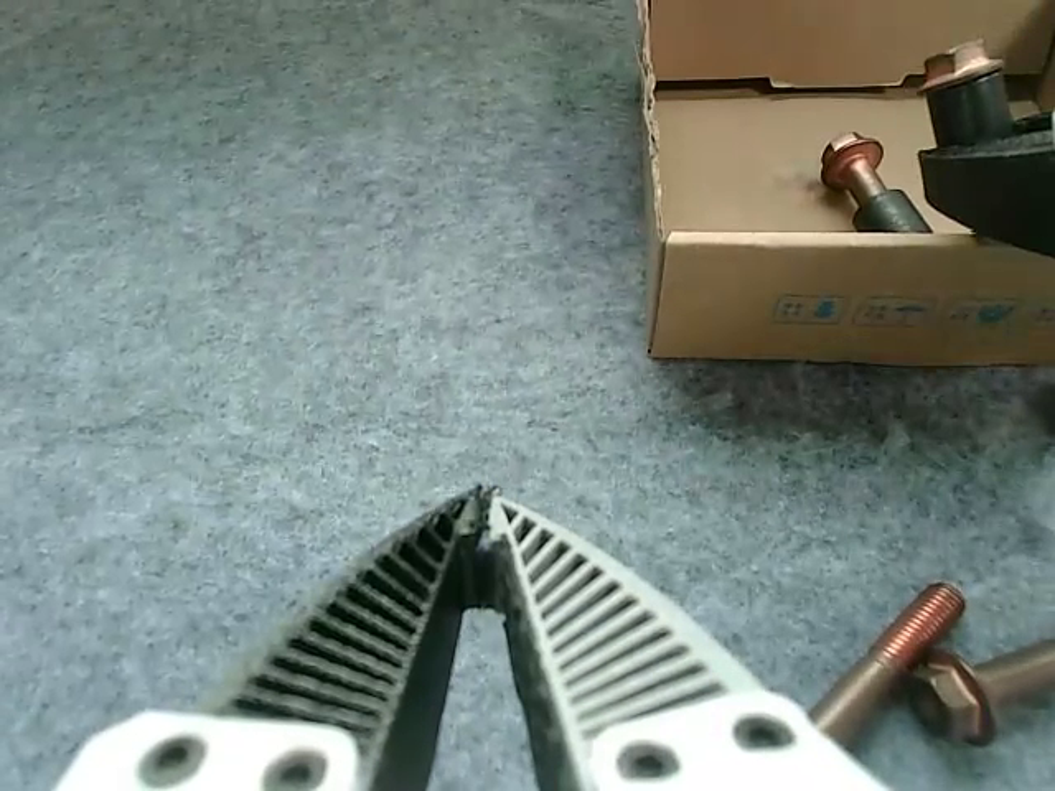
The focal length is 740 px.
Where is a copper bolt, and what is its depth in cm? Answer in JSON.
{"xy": [851, 157], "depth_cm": 25.0}
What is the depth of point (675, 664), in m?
0.088
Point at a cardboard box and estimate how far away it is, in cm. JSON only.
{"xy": [764, 272], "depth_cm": 19.3}
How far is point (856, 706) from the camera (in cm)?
16.6
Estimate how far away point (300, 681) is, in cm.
8.6
